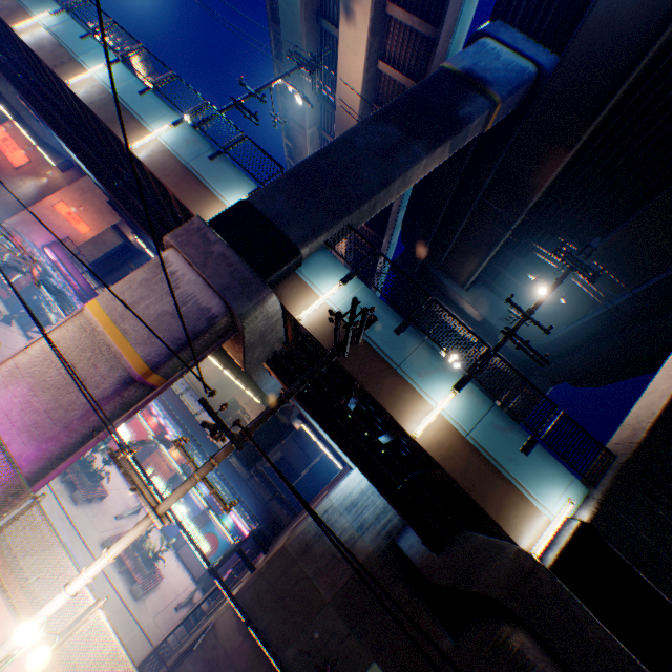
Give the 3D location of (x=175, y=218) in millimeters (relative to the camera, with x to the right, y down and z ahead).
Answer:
(-7729, -5651, 16219)

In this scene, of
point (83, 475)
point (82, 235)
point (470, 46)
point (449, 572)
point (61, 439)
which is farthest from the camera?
point (82, 235)

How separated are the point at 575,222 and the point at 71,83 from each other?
25.8 metres

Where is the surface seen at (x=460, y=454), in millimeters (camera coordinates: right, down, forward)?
(3573, 3392, 9648)

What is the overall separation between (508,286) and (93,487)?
33054 mm

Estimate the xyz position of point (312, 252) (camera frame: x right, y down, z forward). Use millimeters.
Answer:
(-827, -2921, 11758)

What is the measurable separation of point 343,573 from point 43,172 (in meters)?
44.5

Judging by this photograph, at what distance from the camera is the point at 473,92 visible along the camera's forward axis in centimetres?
1406

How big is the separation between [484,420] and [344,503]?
33.1 ft

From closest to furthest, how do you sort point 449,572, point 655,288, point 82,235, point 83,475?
point 449,572 < point 655,288 < point 83,475 < point 82,235

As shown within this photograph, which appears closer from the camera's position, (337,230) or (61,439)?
(61,439)

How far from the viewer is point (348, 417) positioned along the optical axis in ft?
43.7

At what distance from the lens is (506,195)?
1925cm

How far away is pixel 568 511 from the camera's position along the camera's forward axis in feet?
30.0

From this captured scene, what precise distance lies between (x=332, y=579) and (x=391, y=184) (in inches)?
694

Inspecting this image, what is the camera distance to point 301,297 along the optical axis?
37.0 feet

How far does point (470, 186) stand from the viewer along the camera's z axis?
20.1 m

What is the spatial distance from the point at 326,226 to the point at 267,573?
52.3ft

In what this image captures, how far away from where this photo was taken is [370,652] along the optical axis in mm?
14992

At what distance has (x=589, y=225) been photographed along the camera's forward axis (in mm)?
18500

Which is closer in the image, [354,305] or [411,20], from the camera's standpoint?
[354,305]

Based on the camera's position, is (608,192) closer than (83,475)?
Yes

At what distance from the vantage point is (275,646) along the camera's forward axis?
590 inches
